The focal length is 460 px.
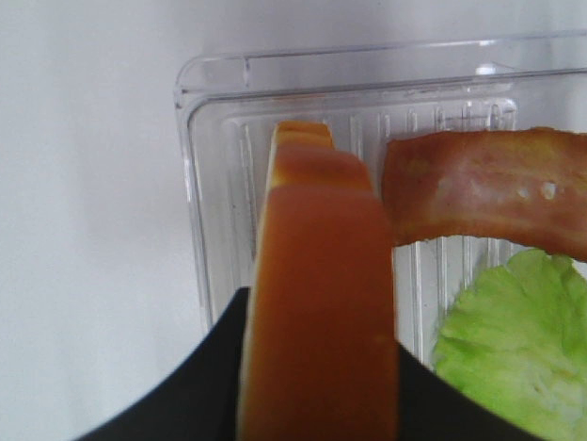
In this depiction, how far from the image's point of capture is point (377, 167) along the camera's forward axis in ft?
0.607

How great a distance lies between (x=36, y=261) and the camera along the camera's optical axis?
18.0cm

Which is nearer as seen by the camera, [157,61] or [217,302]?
[157,61]

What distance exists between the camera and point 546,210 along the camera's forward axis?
0.169m

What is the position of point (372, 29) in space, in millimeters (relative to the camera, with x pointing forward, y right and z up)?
(174, 30, 72)

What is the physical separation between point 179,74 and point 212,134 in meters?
0.024

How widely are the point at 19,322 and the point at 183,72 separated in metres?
0.117

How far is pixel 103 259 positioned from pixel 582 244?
173 millimetres

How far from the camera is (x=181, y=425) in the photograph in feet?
0.212

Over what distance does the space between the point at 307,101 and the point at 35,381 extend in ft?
0.510

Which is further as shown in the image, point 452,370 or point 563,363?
point 452,370

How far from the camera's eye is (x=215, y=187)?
0.595ft

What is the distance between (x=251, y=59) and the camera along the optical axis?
17.2 centimetres

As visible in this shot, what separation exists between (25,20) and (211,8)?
65 millimetres

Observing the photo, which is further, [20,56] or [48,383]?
[48,383]

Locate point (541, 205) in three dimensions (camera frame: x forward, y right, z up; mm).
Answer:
(171, 90, 5)

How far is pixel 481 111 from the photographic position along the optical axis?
184 mm

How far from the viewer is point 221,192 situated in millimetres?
182

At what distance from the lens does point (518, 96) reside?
0.605 feet

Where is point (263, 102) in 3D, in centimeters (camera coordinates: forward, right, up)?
(17.6, -1.1, 4.5)

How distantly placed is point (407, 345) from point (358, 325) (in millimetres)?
155
